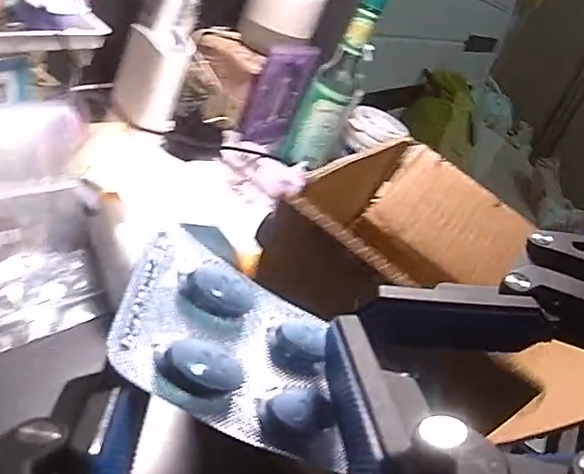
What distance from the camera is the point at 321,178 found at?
10.77 inches

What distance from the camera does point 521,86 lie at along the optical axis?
253.2cm

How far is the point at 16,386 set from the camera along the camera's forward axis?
0.974ft

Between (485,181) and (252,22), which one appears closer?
(252,22)

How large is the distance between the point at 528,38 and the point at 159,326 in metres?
2.82

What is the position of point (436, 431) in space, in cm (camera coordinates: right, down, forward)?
(2.4, 3.2, 8.3)

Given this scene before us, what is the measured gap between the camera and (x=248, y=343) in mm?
122

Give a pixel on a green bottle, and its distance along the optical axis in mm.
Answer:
[331, 97], 554 mm

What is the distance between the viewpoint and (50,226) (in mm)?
364

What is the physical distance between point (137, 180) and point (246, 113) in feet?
0.85

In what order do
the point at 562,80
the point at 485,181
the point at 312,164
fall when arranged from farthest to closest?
the point at 562,80
the point at 485,181
the point at 312,164

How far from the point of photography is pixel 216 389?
0.342 ft

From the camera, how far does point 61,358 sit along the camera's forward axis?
12.94 inches

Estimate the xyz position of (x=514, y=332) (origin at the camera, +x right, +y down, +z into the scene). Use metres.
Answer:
(0.064, 0.028, 0.143)

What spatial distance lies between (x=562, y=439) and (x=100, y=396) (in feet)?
3.44

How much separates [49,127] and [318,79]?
302mm

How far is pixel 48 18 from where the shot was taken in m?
0.33

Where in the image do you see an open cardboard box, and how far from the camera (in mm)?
[419, 211], 391 mm

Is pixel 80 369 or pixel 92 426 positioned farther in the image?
pixel 80 369
